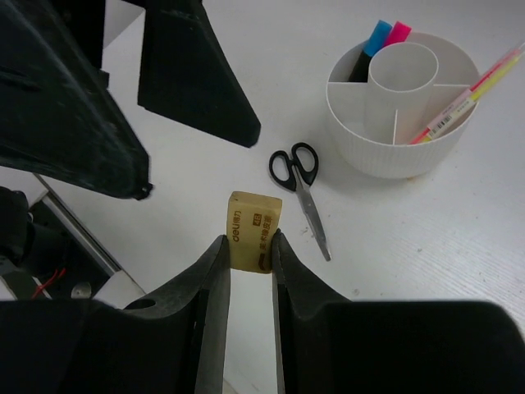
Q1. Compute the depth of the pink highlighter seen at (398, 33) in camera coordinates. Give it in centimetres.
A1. 33.5 cm.

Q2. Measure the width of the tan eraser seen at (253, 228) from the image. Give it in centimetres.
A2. 2.0 cm.

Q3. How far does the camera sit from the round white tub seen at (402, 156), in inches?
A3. 12.3 in.

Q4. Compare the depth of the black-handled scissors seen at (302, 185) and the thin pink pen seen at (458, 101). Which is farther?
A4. The black-handled scissors.

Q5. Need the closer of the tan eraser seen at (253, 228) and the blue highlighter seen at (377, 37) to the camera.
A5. The tan eraser.

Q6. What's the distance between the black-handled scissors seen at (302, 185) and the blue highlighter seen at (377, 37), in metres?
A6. 0.183 m.

